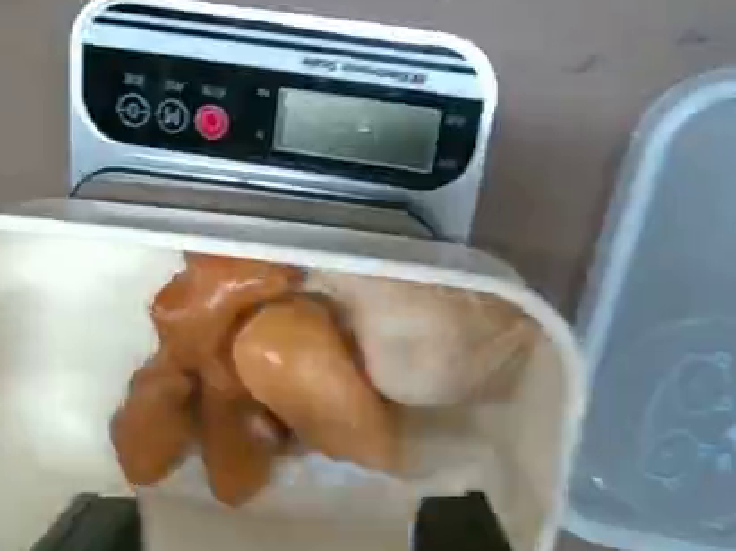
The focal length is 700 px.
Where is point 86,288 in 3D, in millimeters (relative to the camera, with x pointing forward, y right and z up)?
(249, -104, -5)

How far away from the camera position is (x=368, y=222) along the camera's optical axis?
24.2cm

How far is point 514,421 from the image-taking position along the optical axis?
21.5 centimetres

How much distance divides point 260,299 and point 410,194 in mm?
64

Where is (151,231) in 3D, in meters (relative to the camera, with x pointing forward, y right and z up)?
(0.178, -0.057, 0.011)

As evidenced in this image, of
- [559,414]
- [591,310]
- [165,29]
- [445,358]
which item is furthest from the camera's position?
[591,310]

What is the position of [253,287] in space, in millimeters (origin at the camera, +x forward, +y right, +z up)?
(220, -37, -4)

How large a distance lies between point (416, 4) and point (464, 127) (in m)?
0.046

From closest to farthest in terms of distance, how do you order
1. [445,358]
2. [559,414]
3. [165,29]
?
[559,414]
[445,358]
[165,29]

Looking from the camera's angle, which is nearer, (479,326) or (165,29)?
(479,326)

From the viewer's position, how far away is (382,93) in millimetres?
232

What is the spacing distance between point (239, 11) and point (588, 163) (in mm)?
132

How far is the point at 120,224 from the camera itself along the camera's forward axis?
18.3 centimetres

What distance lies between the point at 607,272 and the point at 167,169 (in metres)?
0.165

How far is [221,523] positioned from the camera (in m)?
0.242

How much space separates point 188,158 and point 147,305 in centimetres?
5.6

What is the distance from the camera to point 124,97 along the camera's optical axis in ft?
0.785

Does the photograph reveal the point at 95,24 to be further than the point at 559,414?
Yes

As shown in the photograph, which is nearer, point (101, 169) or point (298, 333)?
point (298, 333)

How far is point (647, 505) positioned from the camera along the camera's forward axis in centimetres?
29.0

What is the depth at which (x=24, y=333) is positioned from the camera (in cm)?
24.7

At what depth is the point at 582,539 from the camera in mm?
296

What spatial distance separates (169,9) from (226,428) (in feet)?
0.473
